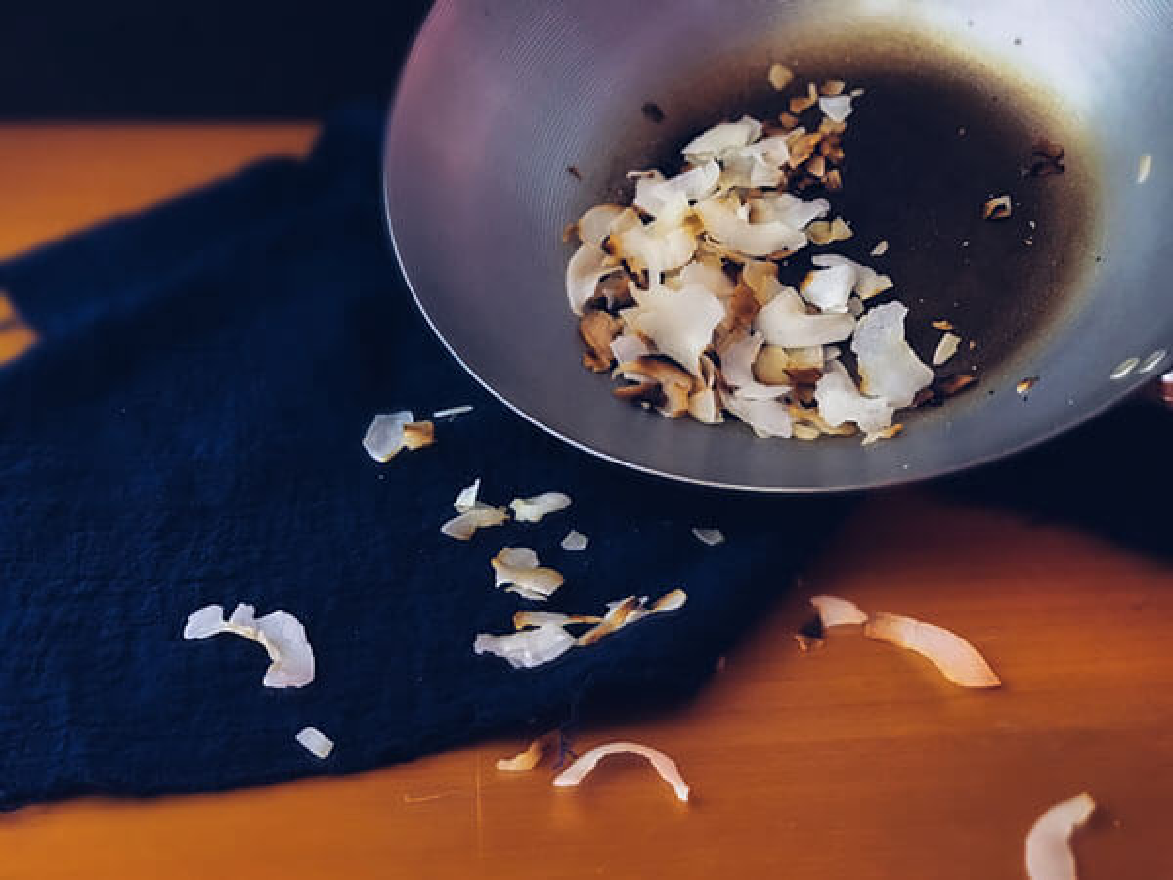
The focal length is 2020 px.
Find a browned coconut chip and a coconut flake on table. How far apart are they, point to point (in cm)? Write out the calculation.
Browned coconut chip: pixel (624, 749), depth ~ 58.0 cm
Coconut flake on table: pixel (266, 636), depth ~ 60.4 cm
Offset in the image plane ~ 11.1 cm
Depth offset = 60.4 - 58.0 = 2.4 cm
Distance = sqrt(offset in the image plane**2 + depth offset**2) = sqrt(11.1**2 + 2.4**2) = 11.4 cm
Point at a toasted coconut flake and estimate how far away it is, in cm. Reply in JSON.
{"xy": [935, 648], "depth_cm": 59.2}
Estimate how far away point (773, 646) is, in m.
0.60
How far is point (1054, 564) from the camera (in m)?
0.61
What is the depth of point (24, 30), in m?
0.81
